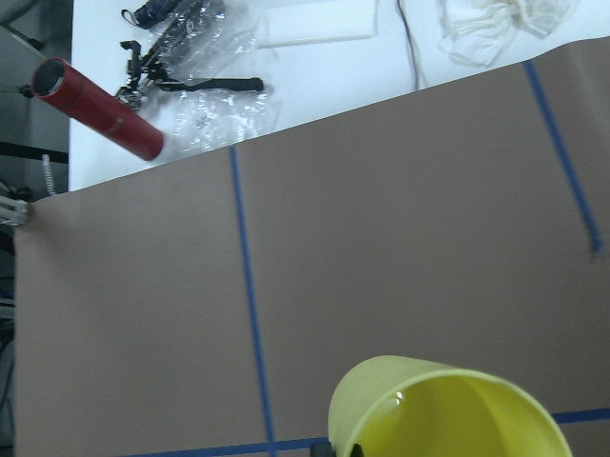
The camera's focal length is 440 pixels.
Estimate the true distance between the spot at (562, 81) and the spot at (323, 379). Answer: about 44.0 centimetres
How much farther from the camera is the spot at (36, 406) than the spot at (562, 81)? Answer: about 9.9 centimetres
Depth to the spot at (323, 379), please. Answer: about 50.7 centimetres
